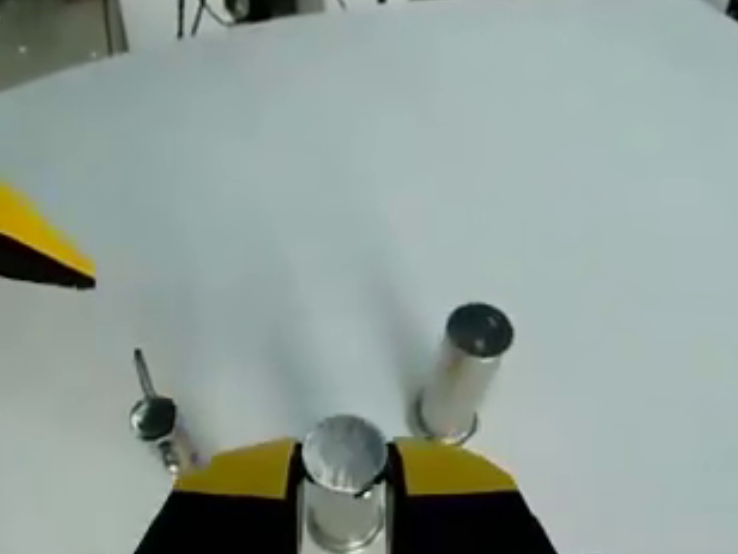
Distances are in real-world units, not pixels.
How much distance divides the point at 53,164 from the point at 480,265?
10.37 inches

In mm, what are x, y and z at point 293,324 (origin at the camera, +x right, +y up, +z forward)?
(-31, -20, 213)

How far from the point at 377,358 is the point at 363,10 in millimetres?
376

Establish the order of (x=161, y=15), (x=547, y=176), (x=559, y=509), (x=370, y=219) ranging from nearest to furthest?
(x=559, y=509) < (x=370, y=219) < (x=547, y=176) < (x=161, y=15)

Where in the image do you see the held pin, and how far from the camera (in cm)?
(348, 483), 11.0 cm

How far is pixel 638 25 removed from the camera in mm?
498

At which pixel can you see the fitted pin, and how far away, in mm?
(159,425), 114 mm

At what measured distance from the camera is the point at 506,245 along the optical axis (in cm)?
24.9

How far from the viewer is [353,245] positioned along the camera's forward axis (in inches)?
9.60

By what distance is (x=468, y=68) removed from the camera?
37.4 cm

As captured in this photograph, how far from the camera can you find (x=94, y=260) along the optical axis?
0.227 m

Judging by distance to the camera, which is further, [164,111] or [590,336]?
[164,111]

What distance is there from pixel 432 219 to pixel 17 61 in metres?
2.799

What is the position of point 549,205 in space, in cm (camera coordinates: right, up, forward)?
(10.2, 3.8, 27.1)

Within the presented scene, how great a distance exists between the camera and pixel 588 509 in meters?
0.163

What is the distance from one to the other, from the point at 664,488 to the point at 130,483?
203mm

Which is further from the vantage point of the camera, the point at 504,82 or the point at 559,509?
the point at 504,82

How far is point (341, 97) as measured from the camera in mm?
333

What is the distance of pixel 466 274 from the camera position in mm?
236
